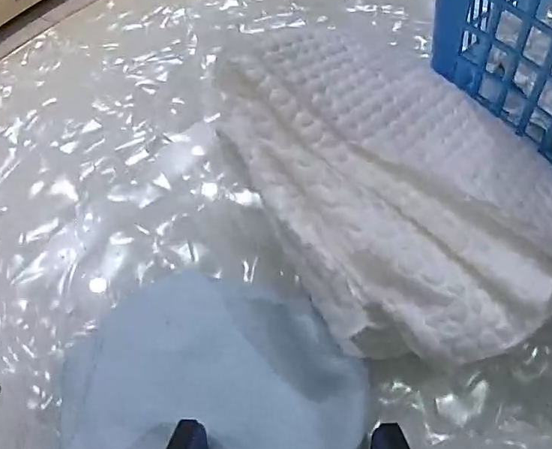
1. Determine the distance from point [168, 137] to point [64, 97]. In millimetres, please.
Approximately 74 millimetres
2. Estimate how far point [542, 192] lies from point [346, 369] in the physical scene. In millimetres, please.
Approximately 83 millimetres
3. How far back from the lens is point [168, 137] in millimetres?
Approximately 191 millimetres
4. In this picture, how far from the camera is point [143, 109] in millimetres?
Approximately 203 millimetres
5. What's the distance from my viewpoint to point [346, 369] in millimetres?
Approximately 115 millimetres
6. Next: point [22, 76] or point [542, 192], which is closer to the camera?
Point [542, 192]
